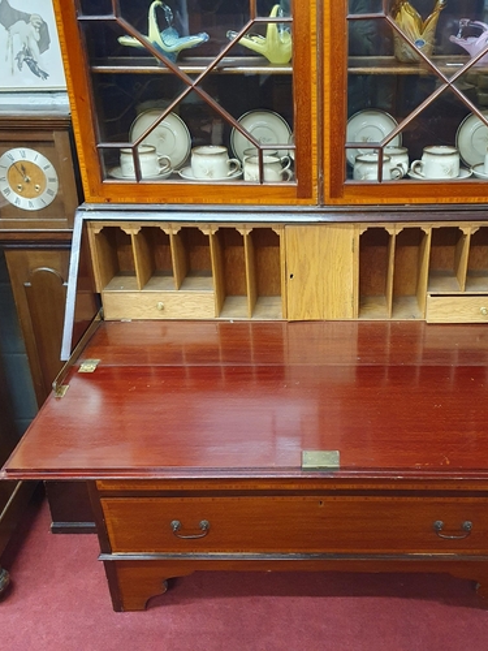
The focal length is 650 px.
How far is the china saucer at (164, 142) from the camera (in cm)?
160.7
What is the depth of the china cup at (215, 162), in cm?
159.7
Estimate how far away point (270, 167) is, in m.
1.590
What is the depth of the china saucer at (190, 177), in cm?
161.1
